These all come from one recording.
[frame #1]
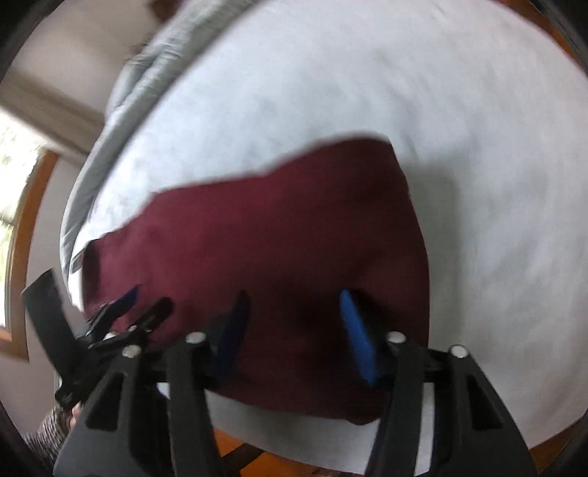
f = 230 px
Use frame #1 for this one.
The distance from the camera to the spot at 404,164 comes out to 14.7 centimetres.
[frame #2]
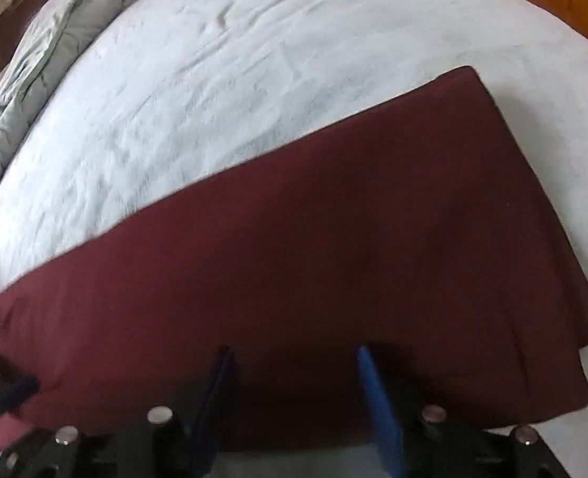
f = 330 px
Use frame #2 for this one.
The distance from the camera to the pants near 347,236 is 13.5 centimetres.
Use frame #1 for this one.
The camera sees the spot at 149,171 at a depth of 40.0 centimetres.
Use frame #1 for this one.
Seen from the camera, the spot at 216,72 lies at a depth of 46.1 centimetres.
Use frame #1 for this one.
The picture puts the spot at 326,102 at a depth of 20.6 centimetres.
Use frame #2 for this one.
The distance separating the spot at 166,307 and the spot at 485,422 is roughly 15.8 centimetres.
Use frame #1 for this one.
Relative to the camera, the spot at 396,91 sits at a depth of 16.8 centimetres.
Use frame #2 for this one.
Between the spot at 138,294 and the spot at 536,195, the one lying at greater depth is the spot at 138,294.
